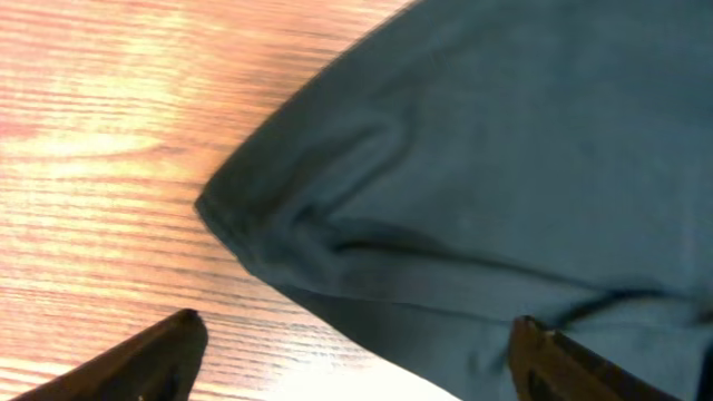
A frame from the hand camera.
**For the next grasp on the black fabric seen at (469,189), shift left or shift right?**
right

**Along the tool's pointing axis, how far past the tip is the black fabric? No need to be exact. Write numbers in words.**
three inches

